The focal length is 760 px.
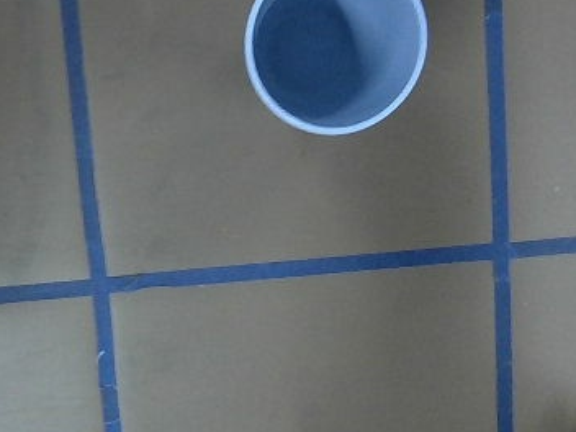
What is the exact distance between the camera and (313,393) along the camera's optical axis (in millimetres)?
461

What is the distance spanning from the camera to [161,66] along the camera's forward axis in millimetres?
420

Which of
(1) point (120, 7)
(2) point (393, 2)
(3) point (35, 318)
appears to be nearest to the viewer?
(2) point (393, 2)

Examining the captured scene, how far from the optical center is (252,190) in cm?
43.7

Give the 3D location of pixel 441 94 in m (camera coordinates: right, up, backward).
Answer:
(0.087, 0.070, -0.437)

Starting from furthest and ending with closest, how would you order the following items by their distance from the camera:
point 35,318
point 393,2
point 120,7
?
point 35,318 → point 120,7 → point 393,2

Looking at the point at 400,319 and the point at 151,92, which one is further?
the point at 400,319

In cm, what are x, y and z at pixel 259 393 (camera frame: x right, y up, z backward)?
(-1.7, -10.7, -45.9)

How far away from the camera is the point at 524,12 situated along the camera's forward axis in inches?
17.03

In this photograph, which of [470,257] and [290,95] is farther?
[470,257]

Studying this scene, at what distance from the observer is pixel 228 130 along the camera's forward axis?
0.430 meters

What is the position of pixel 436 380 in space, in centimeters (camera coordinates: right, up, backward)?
(8.9, -9.9, -46.7)

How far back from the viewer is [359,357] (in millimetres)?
460

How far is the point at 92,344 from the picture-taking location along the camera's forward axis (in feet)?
1.459

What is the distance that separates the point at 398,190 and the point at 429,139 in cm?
3.4

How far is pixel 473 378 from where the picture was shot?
0.468 m

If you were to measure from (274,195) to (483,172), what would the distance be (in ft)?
0.401

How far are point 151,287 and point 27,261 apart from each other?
0.074 metres

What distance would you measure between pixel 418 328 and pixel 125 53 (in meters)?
0.235

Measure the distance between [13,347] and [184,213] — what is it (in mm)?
129

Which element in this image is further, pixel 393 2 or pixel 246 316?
pixel 246 316

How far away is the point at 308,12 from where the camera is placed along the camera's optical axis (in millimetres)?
419

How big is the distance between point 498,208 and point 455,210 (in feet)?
0.082
